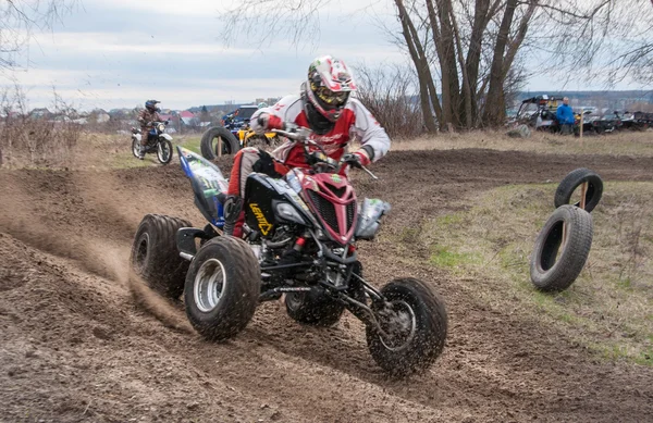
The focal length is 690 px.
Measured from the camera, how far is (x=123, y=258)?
7.47 m

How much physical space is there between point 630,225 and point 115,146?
1506cm

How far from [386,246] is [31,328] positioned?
19.5ft

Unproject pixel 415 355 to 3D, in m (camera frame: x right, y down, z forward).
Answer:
(0.61, 0.99, 4.77)

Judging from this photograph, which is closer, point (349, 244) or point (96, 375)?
point (96, 375)

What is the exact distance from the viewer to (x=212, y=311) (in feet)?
15.5

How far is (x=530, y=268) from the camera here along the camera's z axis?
26.2 ft

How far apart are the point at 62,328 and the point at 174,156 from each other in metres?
15.3

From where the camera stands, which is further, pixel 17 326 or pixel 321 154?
pixel 321 154

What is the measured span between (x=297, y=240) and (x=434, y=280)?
3320mm

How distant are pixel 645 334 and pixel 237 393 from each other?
4255 mm

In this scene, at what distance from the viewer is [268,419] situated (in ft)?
11.9

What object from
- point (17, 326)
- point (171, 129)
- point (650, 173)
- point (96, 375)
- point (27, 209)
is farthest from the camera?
point (171, 129)

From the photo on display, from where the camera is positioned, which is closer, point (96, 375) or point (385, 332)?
point (96, 375)

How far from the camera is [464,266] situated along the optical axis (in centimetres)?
862

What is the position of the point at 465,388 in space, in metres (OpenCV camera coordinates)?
(1.00, 1.27, 4.99)

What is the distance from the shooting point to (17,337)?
13.3 ft

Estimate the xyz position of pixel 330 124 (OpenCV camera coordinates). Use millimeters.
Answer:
(30, -694, 5539)

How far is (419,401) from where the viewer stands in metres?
4.61

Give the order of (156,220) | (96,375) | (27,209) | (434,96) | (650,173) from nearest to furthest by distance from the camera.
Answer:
(96,375), (156,220), (27,209), (650,173), (434,96)

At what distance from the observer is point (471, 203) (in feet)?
40.2

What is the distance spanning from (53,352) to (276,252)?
1.80 metres

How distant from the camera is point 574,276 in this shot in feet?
24.2
